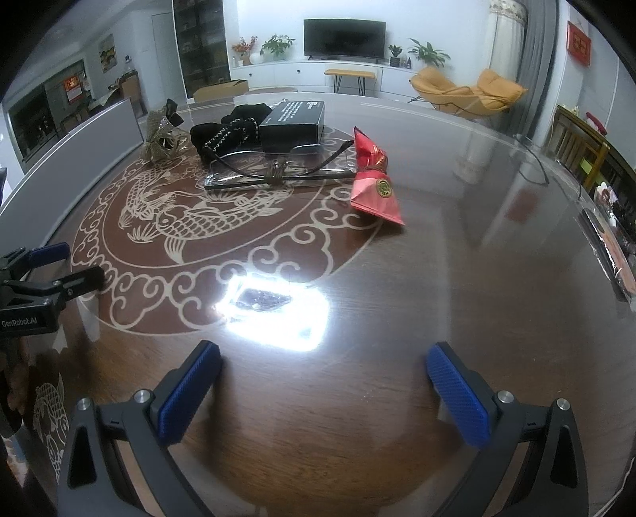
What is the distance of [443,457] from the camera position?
0.265 feet

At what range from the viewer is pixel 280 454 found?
0.086 meters

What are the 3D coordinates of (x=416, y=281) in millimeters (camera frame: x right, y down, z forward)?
(57, 5, 140)

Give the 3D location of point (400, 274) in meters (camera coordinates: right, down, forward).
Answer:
(0.047, 0.000, 0.143)

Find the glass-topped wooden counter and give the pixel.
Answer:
[457,246]

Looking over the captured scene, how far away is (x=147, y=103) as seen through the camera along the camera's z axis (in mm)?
2468

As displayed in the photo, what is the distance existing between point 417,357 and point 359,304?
0.042m

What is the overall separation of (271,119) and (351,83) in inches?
100.28

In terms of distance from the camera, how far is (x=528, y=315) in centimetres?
12.2

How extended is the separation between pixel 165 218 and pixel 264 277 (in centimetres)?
12.0

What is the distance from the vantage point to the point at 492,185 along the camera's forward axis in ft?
0.699

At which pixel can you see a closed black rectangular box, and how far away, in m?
(296,119), 0.210 m

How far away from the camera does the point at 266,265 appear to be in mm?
147

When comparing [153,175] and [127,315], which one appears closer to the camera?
[127,315]

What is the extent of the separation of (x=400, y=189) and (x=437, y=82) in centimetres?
205.4

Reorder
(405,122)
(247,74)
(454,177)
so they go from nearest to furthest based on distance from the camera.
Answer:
(454,177)
(405,122)
(247,74)

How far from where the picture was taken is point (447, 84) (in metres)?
1.347

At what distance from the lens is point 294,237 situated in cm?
16.1

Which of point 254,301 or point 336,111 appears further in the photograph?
point 336,111
